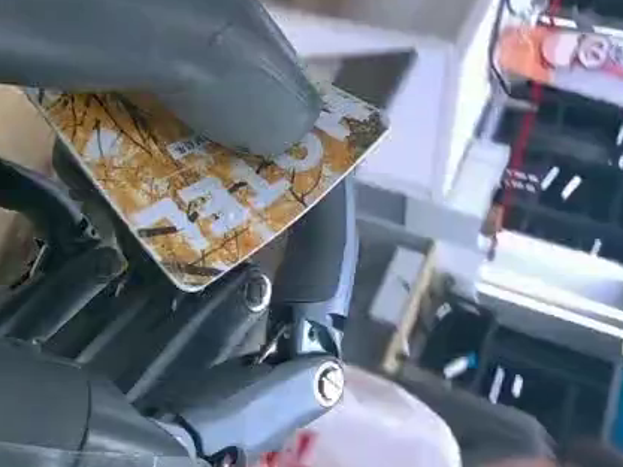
Relative to the camera, the surface at column 3, row 120 sits at a depth of 0.4 metres.
Relative to the camera, the surface at column 383, row 254 sits at a depth of 2.8 metres.
Relative to the camera, the surface at column 23, row 237 sits at a depth of 0.5 metres.
Relative to the camera, the surface at column 363, row 300 sits at a depth of 2.7 metres.
